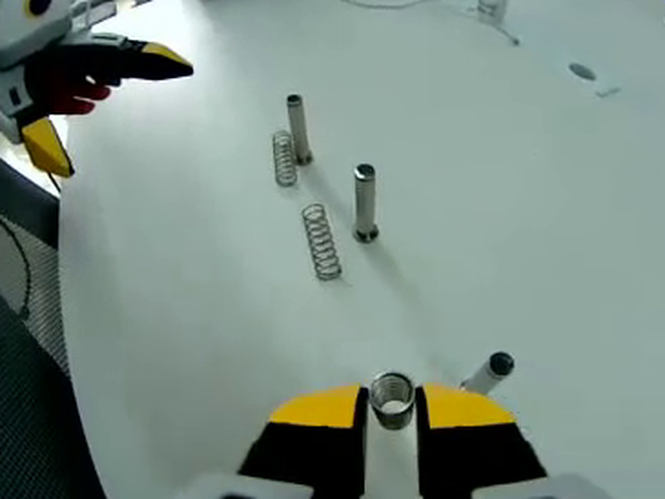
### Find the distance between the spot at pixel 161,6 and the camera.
60.1 centimetres

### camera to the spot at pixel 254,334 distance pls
22.0 centimetres

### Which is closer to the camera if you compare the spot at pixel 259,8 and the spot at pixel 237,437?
The spot at pixel 237,437

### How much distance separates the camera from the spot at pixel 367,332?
21.5 centimetres

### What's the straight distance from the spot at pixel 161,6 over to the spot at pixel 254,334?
71.5 centimetres

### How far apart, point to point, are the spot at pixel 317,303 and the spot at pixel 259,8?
51.6 centimetres

